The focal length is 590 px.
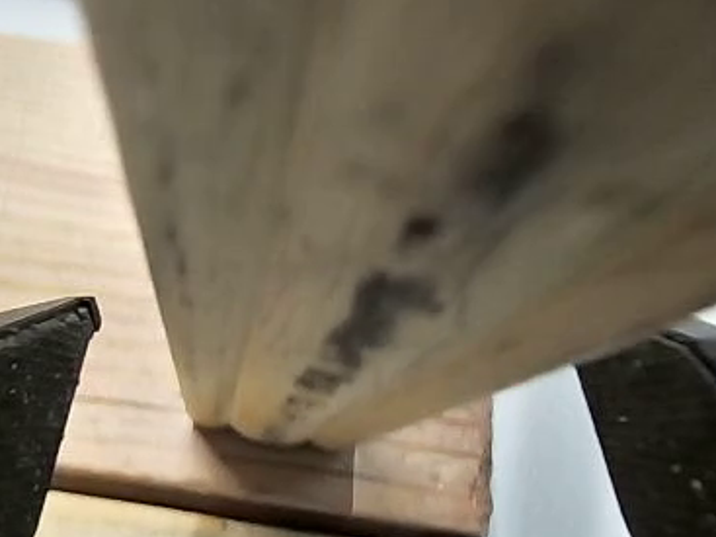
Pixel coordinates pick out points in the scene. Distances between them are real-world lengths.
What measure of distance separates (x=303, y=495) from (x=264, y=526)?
10mm

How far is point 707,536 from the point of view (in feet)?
0.223

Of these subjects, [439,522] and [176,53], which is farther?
[439,522]

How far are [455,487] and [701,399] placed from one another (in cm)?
6.6

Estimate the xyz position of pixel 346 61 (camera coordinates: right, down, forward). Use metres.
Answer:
(-0.001, -0.014, 0.041)

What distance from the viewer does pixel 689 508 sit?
0.231 feet

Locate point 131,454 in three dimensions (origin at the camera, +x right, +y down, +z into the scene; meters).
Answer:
(-0.044, 0.036, 0.113)

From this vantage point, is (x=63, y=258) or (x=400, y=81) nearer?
(x=400, y=81)

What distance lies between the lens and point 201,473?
117 millimetres

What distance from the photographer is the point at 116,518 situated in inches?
4.32

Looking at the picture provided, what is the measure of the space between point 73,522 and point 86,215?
75 mm

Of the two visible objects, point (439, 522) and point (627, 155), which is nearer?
point (627, 155)

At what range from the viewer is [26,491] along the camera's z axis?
0.074 meters

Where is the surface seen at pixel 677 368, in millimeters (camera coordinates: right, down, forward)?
(37, 12, 73)

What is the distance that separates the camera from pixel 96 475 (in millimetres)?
108

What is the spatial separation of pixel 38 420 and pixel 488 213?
0.067 metres

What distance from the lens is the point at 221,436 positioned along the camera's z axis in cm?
12.3

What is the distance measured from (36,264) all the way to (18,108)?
6.6 centimetres

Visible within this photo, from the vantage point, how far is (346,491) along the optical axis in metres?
0.121

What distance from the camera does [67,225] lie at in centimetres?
14.4
